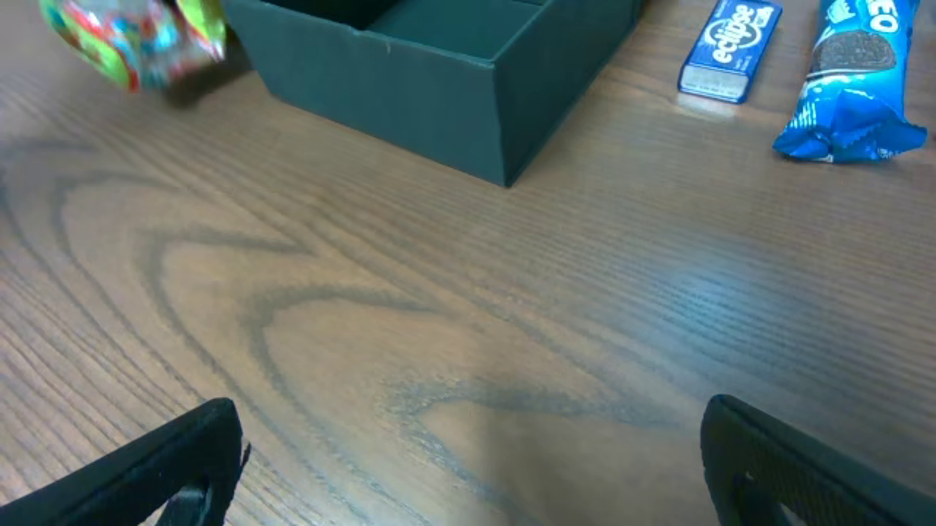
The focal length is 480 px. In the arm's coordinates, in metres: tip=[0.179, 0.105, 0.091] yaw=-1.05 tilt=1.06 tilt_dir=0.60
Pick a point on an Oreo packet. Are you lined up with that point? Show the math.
Oreo packet: at (850, 126)
Where the gripper would land, going straight down: (504, 513)
Gap right in the image: about 0.173 m
Gap up in the image: about 0.155 m
Image right, in the arm's axes = (cos(yaw), sin(yaw)) = (cos(-1.05), sin(-1.05)) = (0.498, -0.867)
Image up, in the arm's axes = (-sin(yaw), cos(yaw)) = (0.867, 0.498)
Move = gap right * image right + gap up * image up = 0.173 * (0.498, -0.867) + 0.155 * (0.867, 0.498) = (0.221, -0.073) m
Goal = tip + move = (0.179, 0.105) + (0.221, -0.073) = (0.400, 0.032) m
Length of the move = sqrt(0.221^2 + (-0.073)^2) = 0.233 m
Lined up (within 0.02 m)? 0.233 >= 0.02, so no
